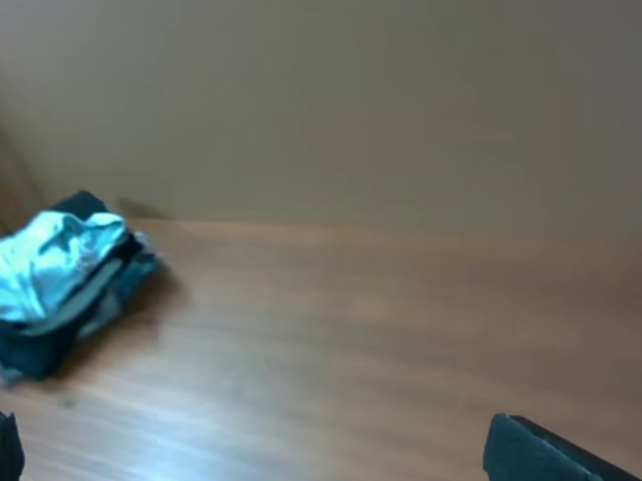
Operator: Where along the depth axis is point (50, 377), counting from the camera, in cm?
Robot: About 68.7 cm
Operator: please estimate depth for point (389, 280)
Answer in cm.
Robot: About 70.3 cm
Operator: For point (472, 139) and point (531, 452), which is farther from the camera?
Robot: Point (472, 139)
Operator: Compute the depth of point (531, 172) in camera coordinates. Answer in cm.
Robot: About 64.1 cm
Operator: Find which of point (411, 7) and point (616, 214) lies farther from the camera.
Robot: Point (616, 214)
